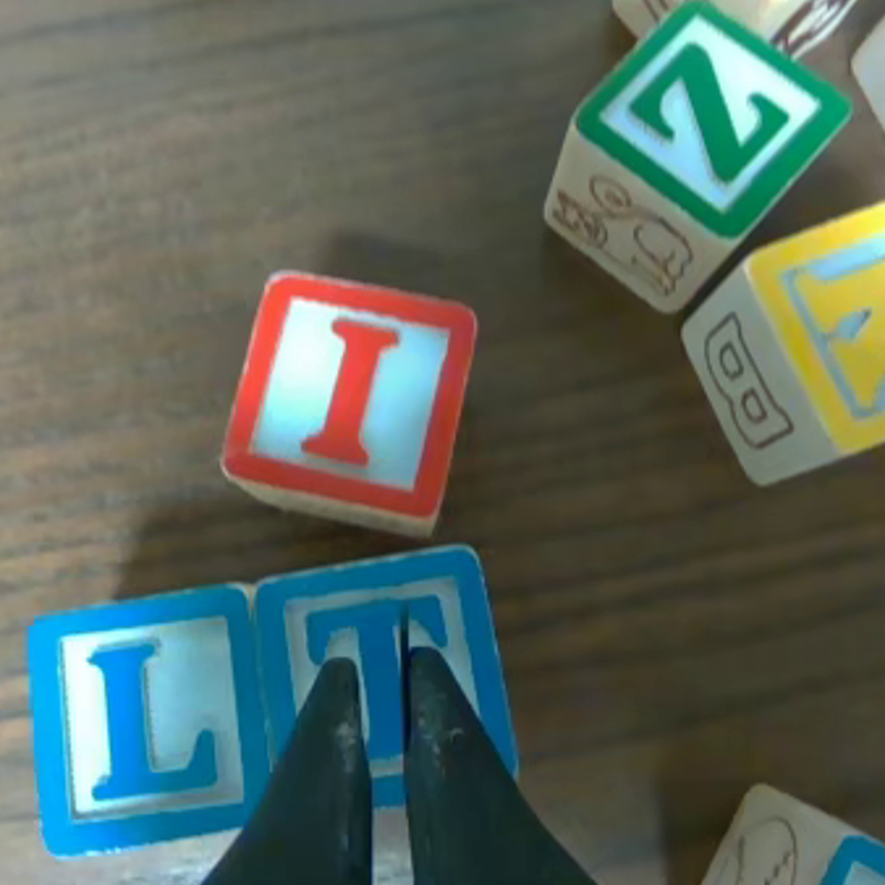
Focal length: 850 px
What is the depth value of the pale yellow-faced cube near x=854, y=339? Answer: Approximately 11.4 cm.
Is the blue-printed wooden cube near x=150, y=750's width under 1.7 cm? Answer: No.
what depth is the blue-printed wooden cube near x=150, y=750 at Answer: Approximately 10.7 cm.
